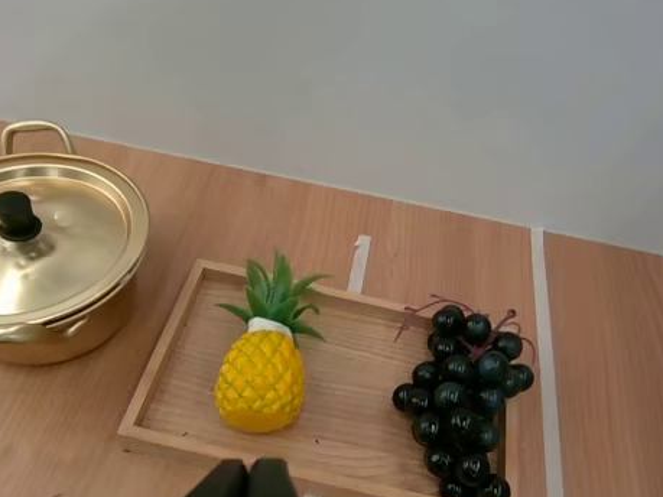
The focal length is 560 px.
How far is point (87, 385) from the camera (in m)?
0.41
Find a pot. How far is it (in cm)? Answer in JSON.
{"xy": [18, 253], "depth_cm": 37.4}
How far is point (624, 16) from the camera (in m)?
0.39
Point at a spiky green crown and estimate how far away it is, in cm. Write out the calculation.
Pixel: (275, 296)
Edges: (271, 318), (284, 257)
Span in the image = sqrt((284 - 271)**2 + (318 - 257)**2) = 62 px
Physical span ~ 4.4 cm
Depth = focal length * physical span / span in the image = 560 * 4.4 / 62 = 39.7 cm
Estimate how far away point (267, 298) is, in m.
0.40
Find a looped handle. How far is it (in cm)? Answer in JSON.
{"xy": [33, 124], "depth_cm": 43.3}
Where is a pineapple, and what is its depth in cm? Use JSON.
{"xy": [262, 373], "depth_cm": 34.9}
